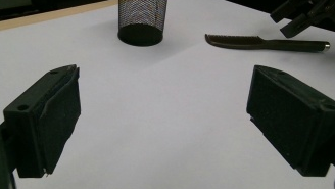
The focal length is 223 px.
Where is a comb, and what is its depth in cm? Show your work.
Location: (261, 43)
Opposite edges: (206, 41), (329, 46)
Size in pixels = sqrt((329 - 206)^2 + (46 - 41)^2) = 123 px
True size ≈ 22.3 cm
Distance = focal length * true size / size in pixels = 223 * 22.3 / 123 = 40.4 cm
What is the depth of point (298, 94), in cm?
7.8
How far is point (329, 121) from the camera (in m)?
0.069
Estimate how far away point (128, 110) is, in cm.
25.3
